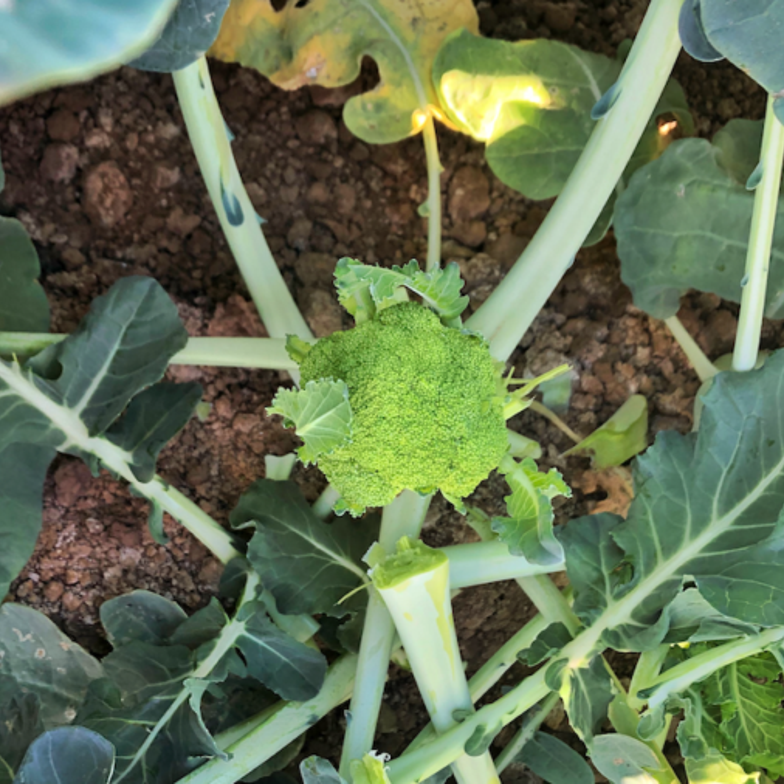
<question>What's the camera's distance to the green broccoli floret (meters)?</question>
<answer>approximately 0.512 meters</answer>
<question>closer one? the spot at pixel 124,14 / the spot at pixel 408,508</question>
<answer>the spot at pixel 124,14</answer>
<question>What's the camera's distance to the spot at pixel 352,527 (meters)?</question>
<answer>approximately 0.664 meters</answer>
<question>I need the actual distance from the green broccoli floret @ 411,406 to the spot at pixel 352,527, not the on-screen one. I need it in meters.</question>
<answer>approximately 0.177 meters</answer>
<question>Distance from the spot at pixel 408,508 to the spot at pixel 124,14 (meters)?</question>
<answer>approximately 0.405 meters</answer>
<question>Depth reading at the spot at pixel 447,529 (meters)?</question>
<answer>approximately 0.702 meters</answer>
